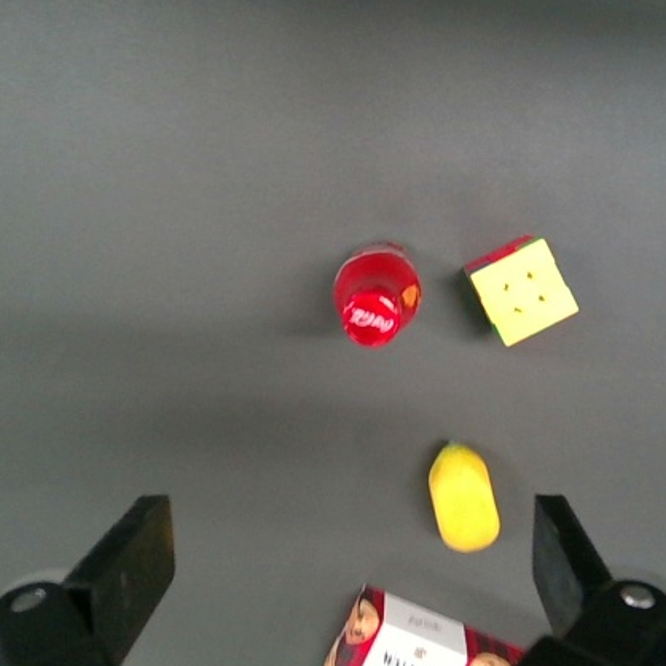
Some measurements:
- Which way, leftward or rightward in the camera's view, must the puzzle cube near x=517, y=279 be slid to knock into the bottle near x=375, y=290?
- leftward
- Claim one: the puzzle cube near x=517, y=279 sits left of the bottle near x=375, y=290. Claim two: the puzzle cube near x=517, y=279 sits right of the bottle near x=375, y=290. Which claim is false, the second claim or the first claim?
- the first claim
